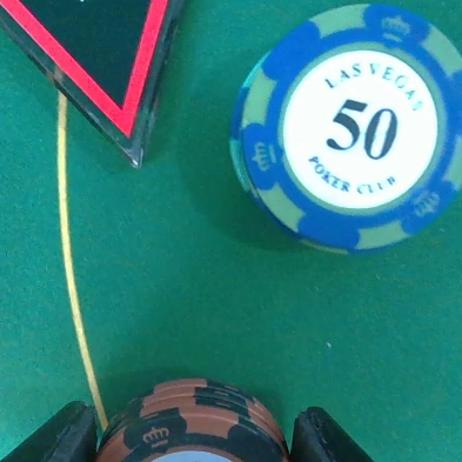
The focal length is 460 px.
In this image, is the blue chip located at (354, 134) narrower than 0.084 m?
1: No 2: Yes

2

What distance is the blue chip located at (354, 134) from the camera at?
1: 0.119 m 2: 0.076 m

2

